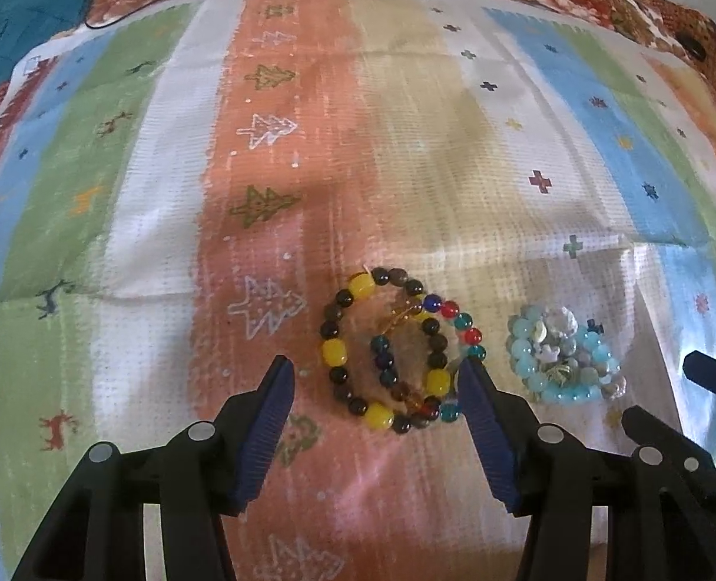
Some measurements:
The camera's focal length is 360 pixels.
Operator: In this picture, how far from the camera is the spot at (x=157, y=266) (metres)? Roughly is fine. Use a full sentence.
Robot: The range from the camera to the spot at (x=157, y=266) is 0.19 metres.
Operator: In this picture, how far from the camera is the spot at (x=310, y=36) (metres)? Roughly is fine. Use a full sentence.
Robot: The range from the camera to the spot at (x=310, y=36) is 0.29 metres.
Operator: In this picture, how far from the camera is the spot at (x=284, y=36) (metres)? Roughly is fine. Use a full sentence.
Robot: The range from the camera to the spot at (x=284, y=36) is 0.28 metres.
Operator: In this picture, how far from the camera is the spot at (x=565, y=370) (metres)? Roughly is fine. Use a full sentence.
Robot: The range from the camera to the spot at (x=565, y=370) is 0.18 metres.
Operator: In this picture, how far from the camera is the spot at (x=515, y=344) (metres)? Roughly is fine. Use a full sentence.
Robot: The range from the camera to the spot at (x=515, y=344) is 0.19 metres.
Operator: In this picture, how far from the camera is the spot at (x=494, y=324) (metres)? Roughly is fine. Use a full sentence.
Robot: The range from the camera to the spot at (x=494, y=324) is 0.19 metres.
